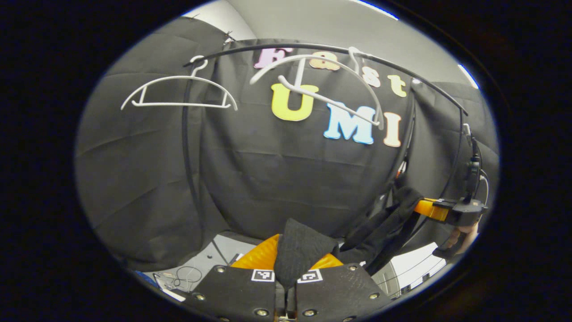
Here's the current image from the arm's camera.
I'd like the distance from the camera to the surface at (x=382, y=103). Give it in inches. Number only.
29.0
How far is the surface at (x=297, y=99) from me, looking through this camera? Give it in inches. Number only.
35.5
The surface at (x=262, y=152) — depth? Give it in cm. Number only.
98.5
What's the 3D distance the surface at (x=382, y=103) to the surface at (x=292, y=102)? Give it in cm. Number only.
64.5
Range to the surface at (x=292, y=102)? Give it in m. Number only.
0.911
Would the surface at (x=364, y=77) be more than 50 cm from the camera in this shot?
Yes.
